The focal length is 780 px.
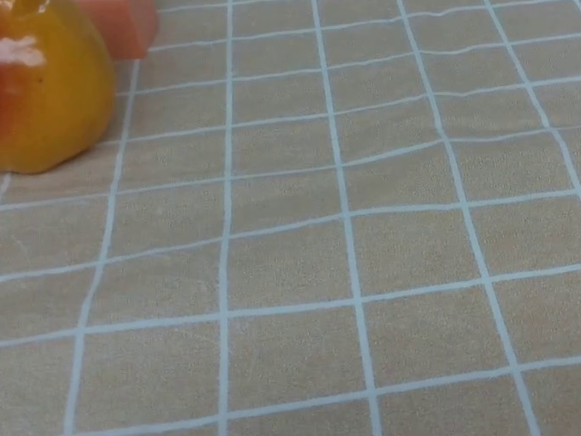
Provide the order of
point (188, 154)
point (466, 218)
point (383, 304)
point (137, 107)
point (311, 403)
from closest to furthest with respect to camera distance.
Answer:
point (311, 403) < point (383, 304) < point (466, 218) < point (188, 154) < point (137, 107)

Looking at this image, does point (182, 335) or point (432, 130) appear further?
point (432, 130)

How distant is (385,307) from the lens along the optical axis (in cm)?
27.1

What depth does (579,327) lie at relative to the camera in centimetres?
25.1

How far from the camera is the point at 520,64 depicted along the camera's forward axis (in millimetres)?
373

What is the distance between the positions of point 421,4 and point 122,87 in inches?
6.62

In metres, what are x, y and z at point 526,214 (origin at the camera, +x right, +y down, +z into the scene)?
(0.091, -0.001, 0.294)

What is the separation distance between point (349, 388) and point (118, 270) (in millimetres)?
107

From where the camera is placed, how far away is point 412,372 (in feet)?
0.82

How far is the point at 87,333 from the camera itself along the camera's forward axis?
28.5cm

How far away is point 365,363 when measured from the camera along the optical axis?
0.837ft

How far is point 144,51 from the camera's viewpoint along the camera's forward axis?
1.401ft

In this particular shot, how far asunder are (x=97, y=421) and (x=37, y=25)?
16.2 cm

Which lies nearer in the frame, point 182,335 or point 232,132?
point 182,335

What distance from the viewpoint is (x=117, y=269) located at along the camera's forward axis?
0.31 metres

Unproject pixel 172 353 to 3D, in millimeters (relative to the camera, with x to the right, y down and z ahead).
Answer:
(-40, 46, 272)

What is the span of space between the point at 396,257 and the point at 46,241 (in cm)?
14.2

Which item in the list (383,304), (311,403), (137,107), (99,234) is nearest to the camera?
(311,403)

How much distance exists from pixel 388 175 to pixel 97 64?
134 mm

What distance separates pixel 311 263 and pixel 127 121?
139 millimetres

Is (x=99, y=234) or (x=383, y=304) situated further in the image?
(x=99, y=234)

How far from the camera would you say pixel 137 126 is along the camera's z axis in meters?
0.38

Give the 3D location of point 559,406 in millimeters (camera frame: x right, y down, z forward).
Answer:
(82, 58, 231)
